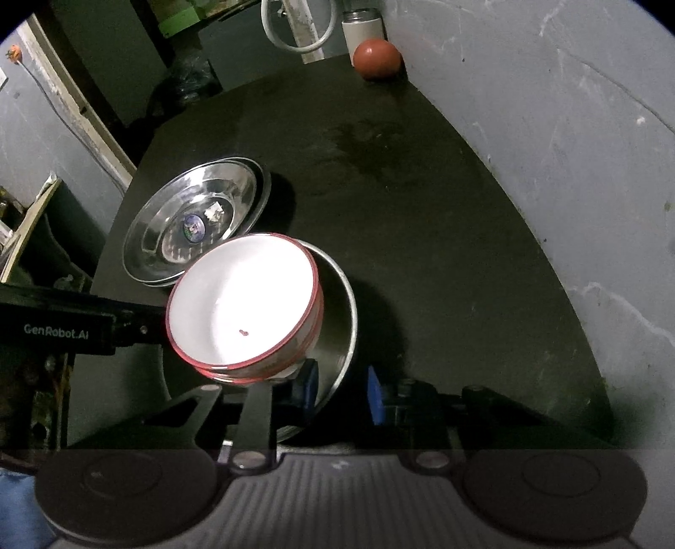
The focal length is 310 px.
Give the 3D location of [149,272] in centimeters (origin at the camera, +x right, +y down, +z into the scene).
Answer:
(-18.4, -1.8, 25.4)

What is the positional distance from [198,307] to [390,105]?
34.2 centimetres

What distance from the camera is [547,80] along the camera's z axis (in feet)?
0.42

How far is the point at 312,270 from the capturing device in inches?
5.95

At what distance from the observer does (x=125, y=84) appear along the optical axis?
1.21 metres

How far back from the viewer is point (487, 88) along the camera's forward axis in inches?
8.09

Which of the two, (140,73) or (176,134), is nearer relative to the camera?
(176,134)

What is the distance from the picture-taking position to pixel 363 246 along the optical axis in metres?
0.24

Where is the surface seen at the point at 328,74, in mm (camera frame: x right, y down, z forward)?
(-27, -372, 444)

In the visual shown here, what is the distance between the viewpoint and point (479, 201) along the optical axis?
0.796 ft

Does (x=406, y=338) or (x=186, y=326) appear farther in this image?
(x=406, y=338)

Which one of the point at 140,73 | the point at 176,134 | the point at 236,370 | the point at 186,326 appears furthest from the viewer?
the point at 140,73

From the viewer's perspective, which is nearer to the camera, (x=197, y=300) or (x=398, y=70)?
(x=197, y=300)

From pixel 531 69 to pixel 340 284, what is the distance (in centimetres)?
19.0

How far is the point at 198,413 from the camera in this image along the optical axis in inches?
2.80

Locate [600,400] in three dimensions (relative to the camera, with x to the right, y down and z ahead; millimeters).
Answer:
(168, 71, 143)

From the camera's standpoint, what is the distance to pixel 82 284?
0.97 metres

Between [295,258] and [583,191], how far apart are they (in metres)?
0.18

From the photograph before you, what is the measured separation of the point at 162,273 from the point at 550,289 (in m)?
0.32

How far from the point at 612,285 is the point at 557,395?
7.6cm

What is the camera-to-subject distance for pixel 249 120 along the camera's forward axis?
1.356 feet

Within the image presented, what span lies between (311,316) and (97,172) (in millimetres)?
1141

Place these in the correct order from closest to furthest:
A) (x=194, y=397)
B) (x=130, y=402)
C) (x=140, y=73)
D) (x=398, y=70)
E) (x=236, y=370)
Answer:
(x=194, y=397) → (x=236, y=370) → (x=130, y=402) → (x=398, y=70) → (x=140, y=73)
